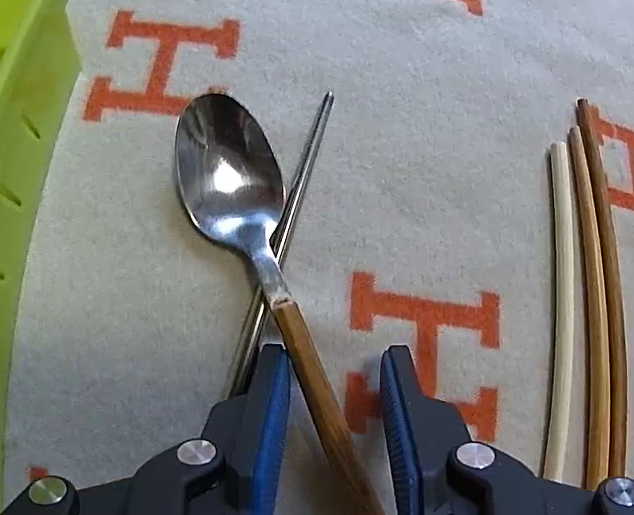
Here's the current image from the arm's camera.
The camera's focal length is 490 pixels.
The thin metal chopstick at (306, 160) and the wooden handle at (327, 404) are 6.9 centimeters apart.
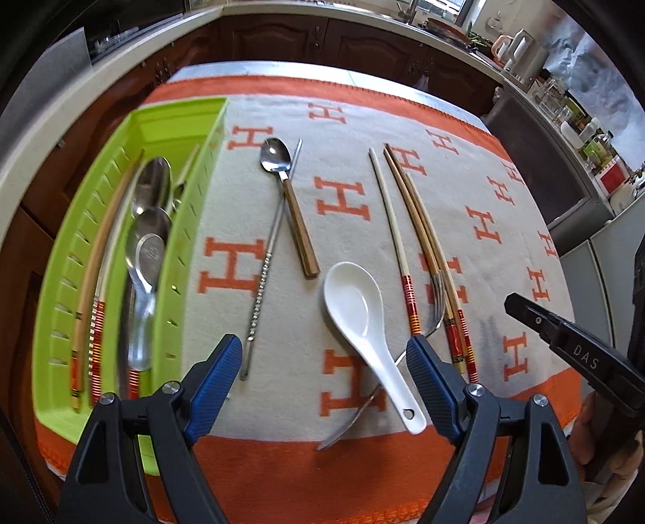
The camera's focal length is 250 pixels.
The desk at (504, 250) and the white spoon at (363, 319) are 20.7 centimeters apart.
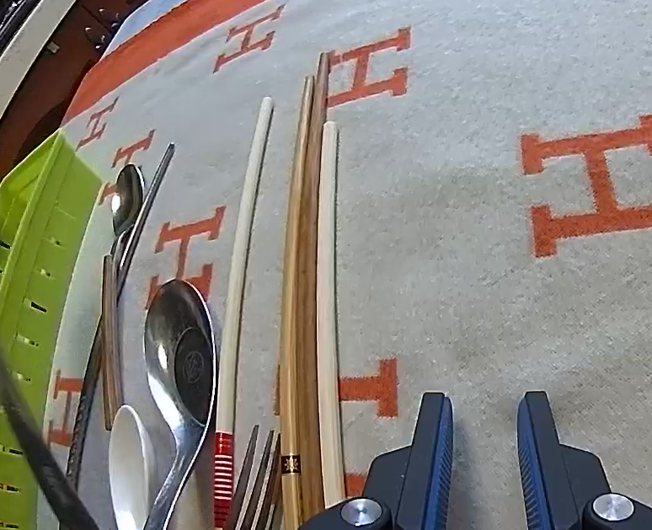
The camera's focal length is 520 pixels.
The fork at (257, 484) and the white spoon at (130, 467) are 7.2 centimeters apart.
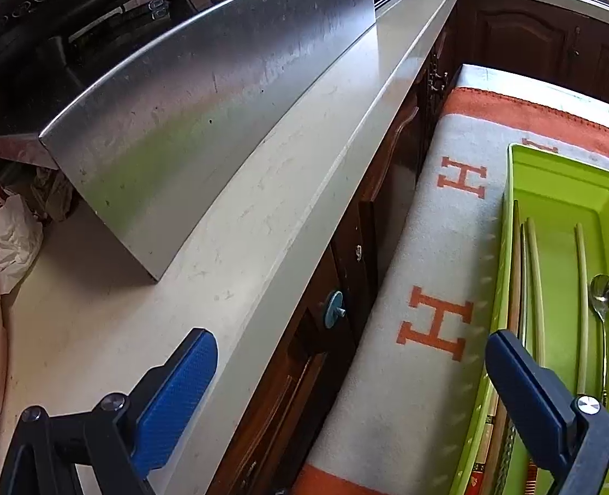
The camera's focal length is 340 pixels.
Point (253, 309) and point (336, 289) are 17.8 centimeters apart.
